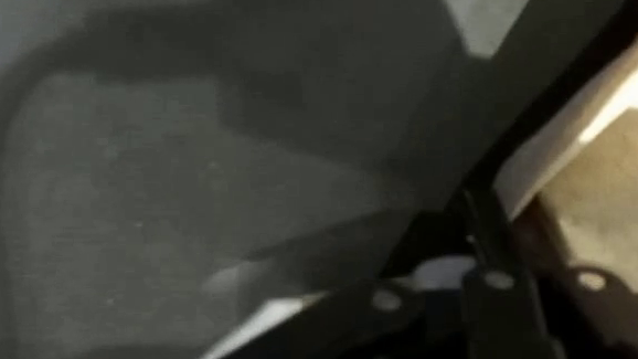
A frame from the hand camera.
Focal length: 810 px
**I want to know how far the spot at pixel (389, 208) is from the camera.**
approximately 18.3 cm

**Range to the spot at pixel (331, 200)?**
approximately 18.0 cm

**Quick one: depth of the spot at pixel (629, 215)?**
approximately 16.9 cm

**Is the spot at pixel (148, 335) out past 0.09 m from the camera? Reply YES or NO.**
YES

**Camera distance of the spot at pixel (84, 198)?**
approximately 17.0 cm

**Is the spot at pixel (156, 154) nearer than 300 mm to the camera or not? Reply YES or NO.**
YES

